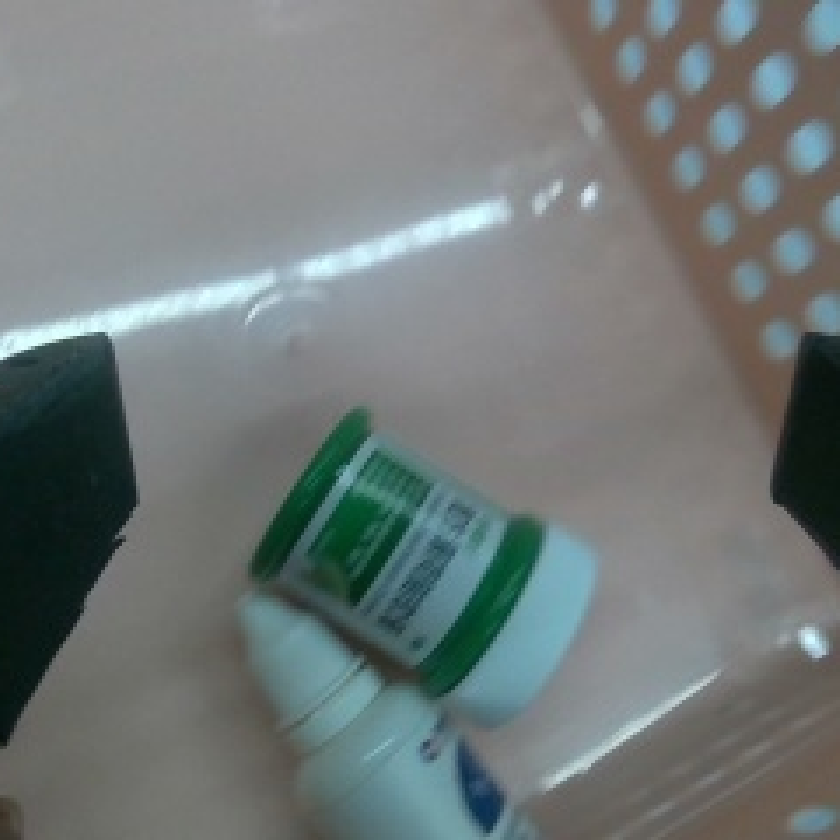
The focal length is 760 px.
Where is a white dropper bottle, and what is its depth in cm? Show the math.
Pixel: (393, 778)
Opposite edges: (297, 791), (420, 693)
Apparent size = √((420 - 297)² + (791 - 693)²) = 157 px
Real size ≈ 2.8 cm
Distance = focal length × real size / apparent size = 760 × 2.8 / 157 = 13.6 cm
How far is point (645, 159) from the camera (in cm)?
18.8
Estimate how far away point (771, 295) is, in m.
0.167
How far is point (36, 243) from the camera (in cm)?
16.8
